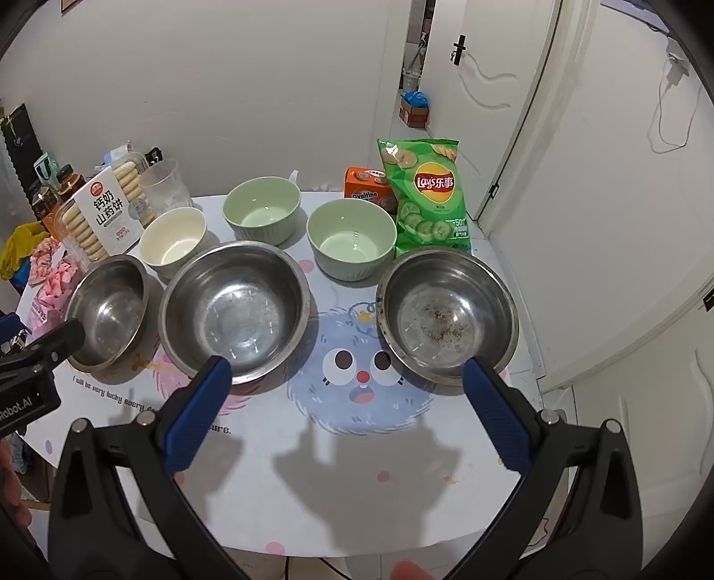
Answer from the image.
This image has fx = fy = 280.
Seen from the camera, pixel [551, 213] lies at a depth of 91.9 cm.
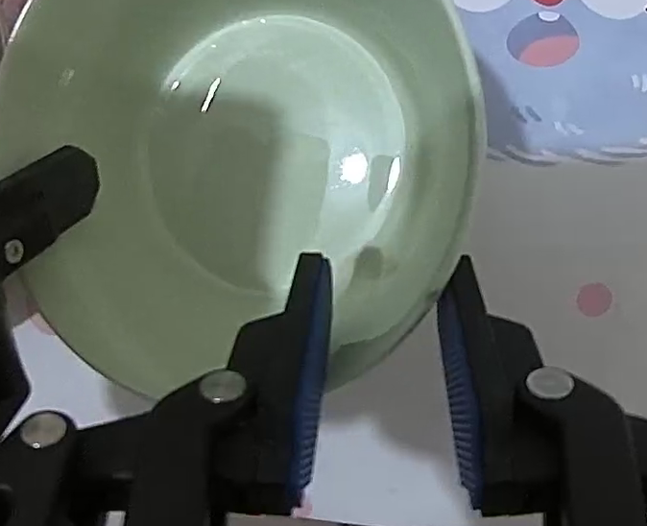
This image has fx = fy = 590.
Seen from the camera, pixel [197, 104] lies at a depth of 15.7 cm.
